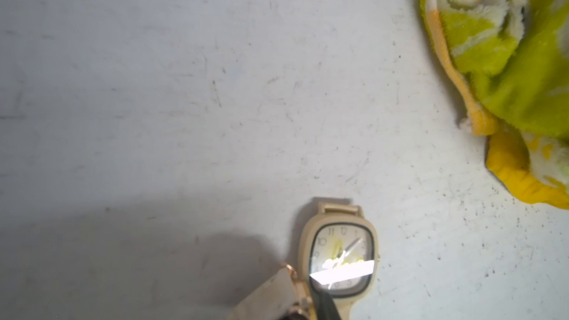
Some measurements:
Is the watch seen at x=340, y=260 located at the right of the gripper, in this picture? Yes.
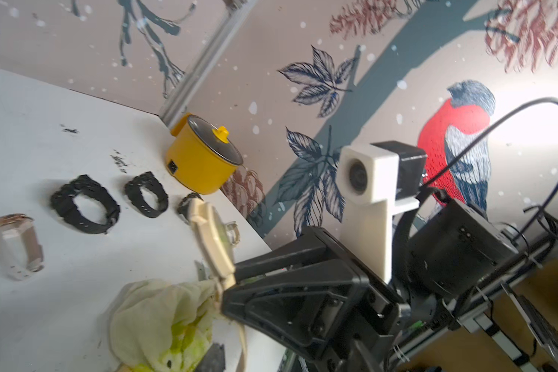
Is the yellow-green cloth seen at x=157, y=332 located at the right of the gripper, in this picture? No.
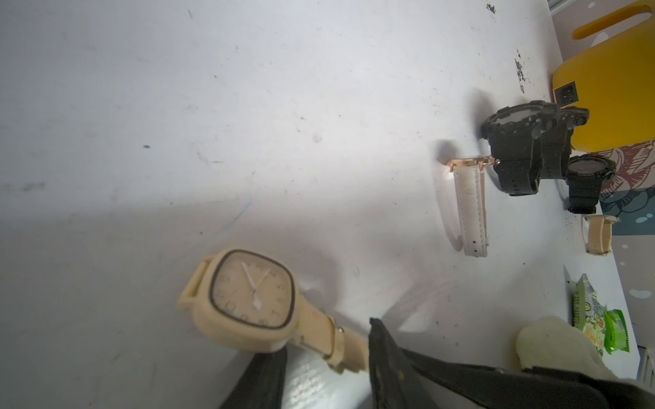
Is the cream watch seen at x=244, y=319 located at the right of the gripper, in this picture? No.
